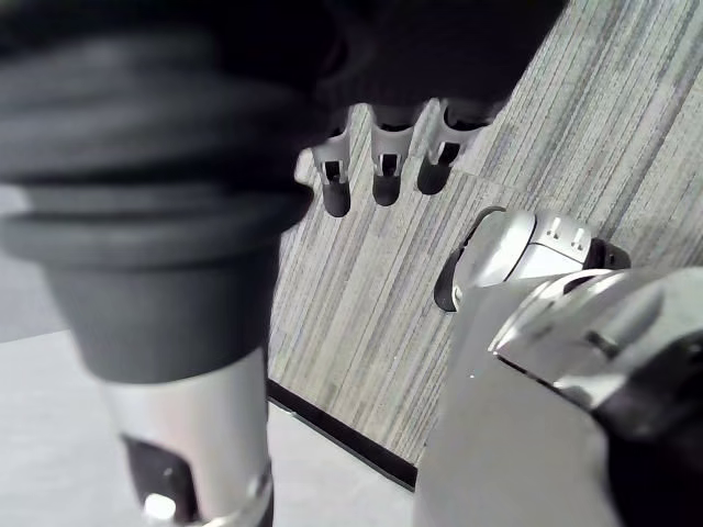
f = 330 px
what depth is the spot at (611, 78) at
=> around 0.485 metres
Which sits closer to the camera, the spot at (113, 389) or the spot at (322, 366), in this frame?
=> the spot at (113, 389)
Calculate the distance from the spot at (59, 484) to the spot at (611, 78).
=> around 0.955 metres
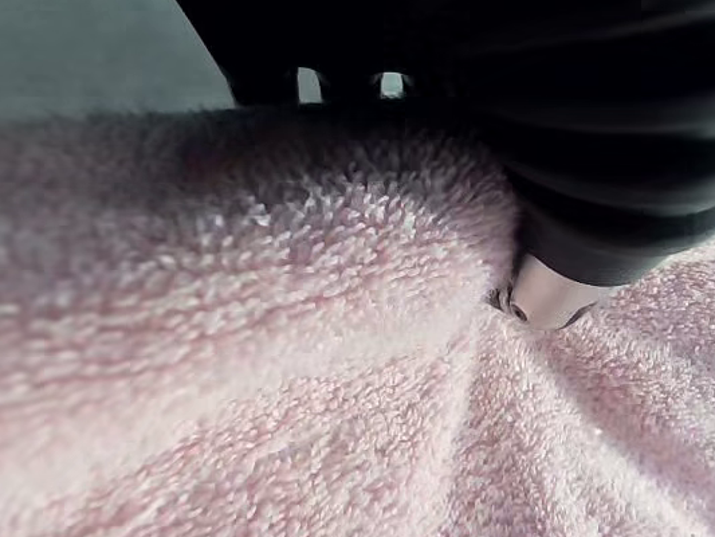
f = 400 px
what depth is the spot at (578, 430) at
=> around 0.104 metres
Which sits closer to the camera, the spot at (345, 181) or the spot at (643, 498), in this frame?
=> the spot at (345, 181)
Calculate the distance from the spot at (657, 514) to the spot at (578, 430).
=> around 0.034 metres
